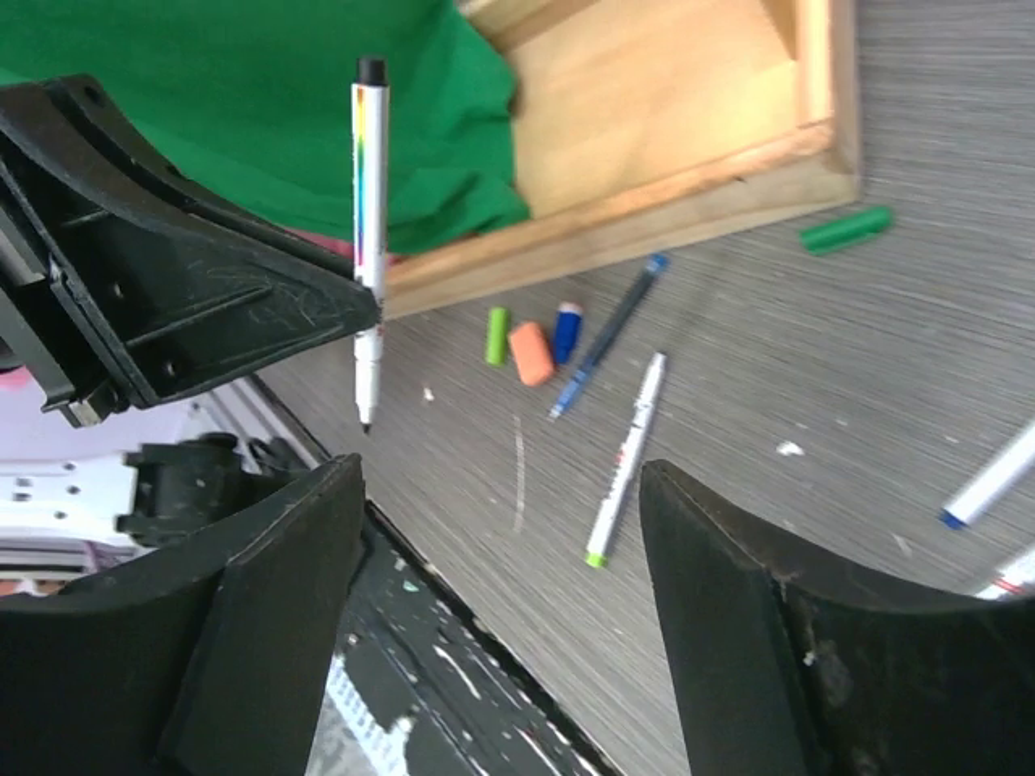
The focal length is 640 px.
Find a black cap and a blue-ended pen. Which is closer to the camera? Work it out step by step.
Black cap: at (372, 73), depth: about 18.5 cm
Blue-ended pen: at (659, 262), depth: about 38.7 cm
Compare the depths: 18.5 < 38.7
Closer to the camera: black cap
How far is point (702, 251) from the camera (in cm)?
37.5
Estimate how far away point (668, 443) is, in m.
0.36
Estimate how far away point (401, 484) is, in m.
0.50
